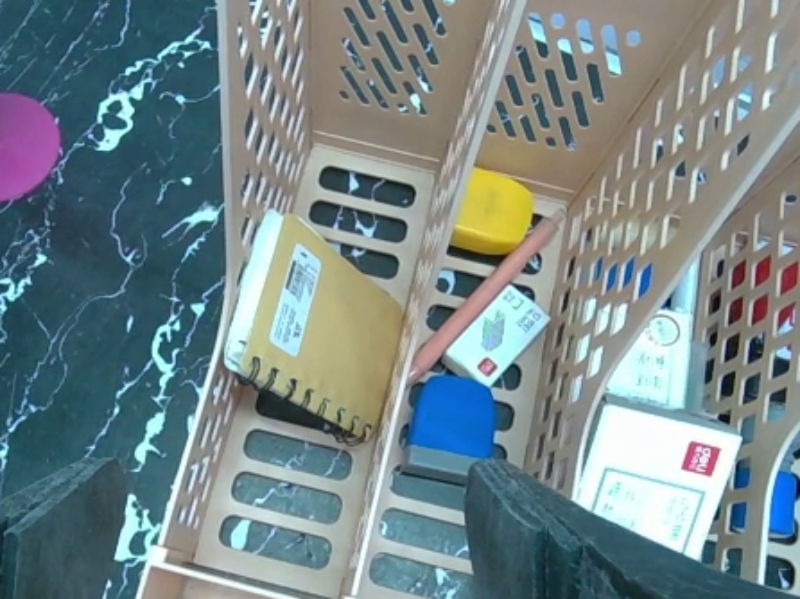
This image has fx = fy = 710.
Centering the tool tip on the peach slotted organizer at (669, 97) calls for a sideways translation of 6.0 inches right.
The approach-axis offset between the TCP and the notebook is 6.1 inches.
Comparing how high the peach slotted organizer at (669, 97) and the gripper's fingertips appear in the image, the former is higher.
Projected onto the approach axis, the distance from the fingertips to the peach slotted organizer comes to 7.6 inches.
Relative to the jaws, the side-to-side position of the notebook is 0.2 inches right.
